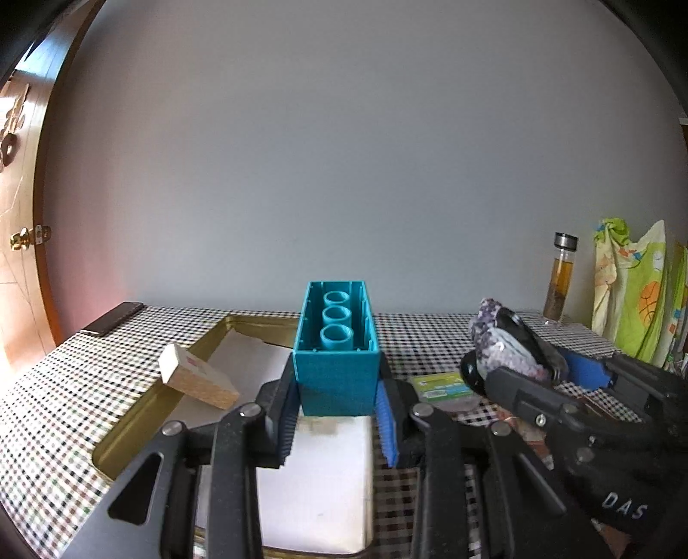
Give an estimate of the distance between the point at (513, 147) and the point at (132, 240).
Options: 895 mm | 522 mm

895 mm

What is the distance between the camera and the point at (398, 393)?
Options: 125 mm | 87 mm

87 mm

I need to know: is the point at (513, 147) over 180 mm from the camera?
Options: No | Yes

Yes

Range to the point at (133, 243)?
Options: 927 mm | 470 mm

470 mm

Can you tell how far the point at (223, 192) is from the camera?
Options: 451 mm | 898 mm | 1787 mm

451 mm

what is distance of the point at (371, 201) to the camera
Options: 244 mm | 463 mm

463 mm

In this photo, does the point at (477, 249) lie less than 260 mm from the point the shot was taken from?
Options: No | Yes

No

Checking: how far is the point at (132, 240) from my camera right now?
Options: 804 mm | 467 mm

467 mm

